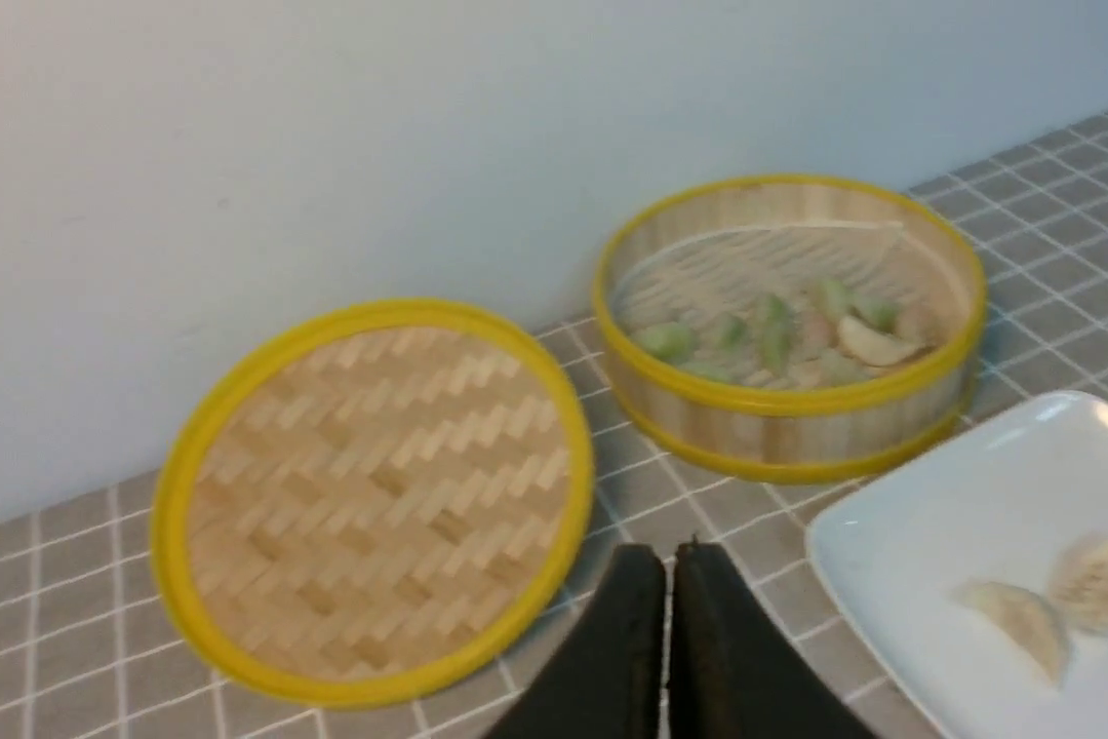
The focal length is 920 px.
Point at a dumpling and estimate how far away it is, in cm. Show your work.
Position in the image: (1016, 609)
Edge pixels: (1010, 636), (1043, 599)
Size in the image = √((1043 - 1010)² + (636 - 599)²) = 50 px
Actual size ≈ 2.5 cm
Depth = focal length × actual size / size in the image = 920 × 2.5 / 50 = 46.0 cm
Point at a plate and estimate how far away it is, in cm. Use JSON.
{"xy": [1061, 473], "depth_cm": 55.0}
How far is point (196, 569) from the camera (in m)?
0.52
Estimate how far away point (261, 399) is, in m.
0.57
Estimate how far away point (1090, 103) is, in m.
0.88
